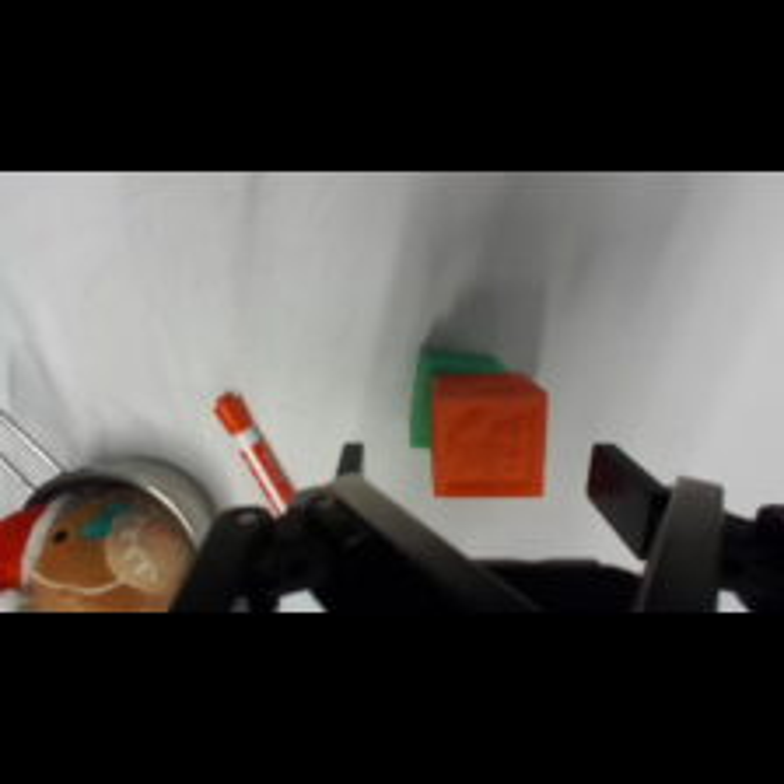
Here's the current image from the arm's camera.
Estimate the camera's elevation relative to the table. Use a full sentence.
The camera is 0.300 m above the table.
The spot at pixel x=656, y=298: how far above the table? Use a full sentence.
The spot at pixel x=656, y=298 is 0.000 m above the table.
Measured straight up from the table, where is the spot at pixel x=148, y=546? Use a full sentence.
The spot at pixel x=148, y=546 is 0.065 m above the table.
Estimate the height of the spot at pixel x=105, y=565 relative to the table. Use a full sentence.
The spot at pixel x=105, y=565 is 0.079 m above the table.
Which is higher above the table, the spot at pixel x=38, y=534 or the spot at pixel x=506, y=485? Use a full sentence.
Of the spot at pixel x=38, y=534 and the spot at pixel x=506, y=485, the spot at pixel x=506, y=485 is higher.
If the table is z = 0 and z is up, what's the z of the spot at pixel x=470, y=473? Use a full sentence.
The spot at pixel x=470, y=473 is 0.104 m above the table.
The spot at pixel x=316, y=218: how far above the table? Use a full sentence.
Relative to the table, the height of the spot at pixel x=316, y=218 is 0.000 m.
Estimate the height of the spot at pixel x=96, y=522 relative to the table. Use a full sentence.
Relative to the table, the height of the spot at pixel x=96, y=522 is 0.063 m.
